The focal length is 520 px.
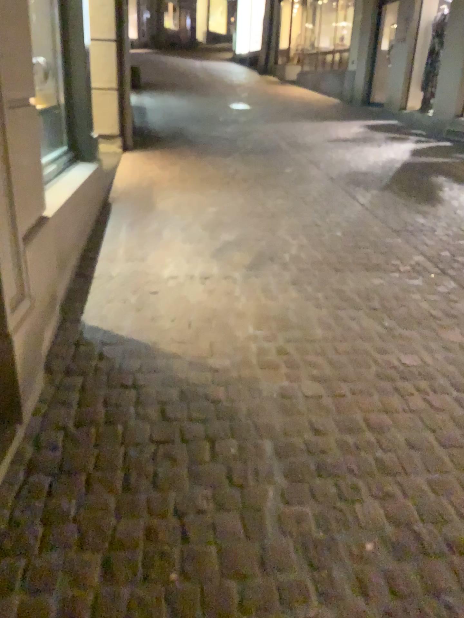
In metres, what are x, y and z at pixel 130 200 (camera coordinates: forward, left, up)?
(4.34, 0.84, 0.85)

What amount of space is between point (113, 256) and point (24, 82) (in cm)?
160

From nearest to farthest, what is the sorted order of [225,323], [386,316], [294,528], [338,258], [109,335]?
1. [294,528]
2. [109,335]
3. [225,323]
4. [386,316]
5. [338,258]

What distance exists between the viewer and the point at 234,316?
2.71 meters

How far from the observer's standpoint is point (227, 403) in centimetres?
208

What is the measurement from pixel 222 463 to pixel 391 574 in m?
0.62

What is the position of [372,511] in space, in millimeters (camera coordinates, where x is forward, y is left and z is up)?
(1638, -444, -660)

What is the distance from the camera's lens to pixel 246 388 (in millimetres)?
2172

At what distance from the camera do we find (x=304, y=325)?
105 inches

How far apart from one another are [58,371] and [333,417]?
1146mm

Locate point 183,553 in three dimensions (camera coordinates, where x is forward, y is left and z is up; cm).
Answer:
(146, 13, -70)

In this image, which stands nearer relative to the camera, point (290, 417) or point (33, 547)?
point (33, 547)

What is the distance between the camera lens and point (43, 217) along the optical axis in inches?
84.4

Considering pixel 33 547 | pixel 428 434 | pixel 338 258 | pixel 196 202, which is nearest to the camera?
pixel 33 547

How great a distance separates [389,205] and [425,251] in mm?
1092

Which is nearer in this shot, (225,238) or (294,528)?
(294,528)

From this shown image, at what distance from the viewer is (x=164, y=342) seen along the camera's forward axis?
244 centimetres

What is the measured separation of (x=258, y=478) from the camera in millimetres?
1735

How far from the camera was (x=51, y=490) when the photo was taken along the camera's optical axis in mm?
1639

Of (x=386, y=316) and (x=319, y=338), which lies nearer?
(x=319, y=338)

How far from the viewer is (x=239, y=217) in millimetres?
4141

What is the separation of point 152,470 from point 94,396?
0.47m

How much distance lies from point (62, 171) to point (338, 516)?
2.59 metres
